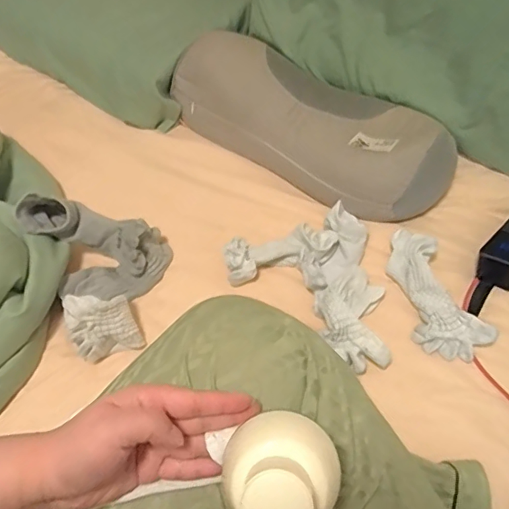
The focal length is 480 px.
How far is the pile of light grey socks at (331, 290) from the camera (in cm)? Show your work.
Edges: (337, 202), (385, 368)
Physical size: about 22.2 cm
Size in the image = sqrt((385 - 337)^2 + (368 - 202)^2) = 173 px
Distance from the camera = focal length * physical size / size in the image = 480 * 22.2 / 173 = 61.6 cm
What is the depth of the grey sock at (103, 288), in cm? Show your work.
Edges: (87, 207), (88, 361)
Physical size: about 20.4 cm
Size in the image = sqrt((88 - 87)^2 + (361 - 207)^2) = 154 px
Distance from the camera = focal length * physical size / size in the image = 480 * 20.4 / 154 = 63.6 cm
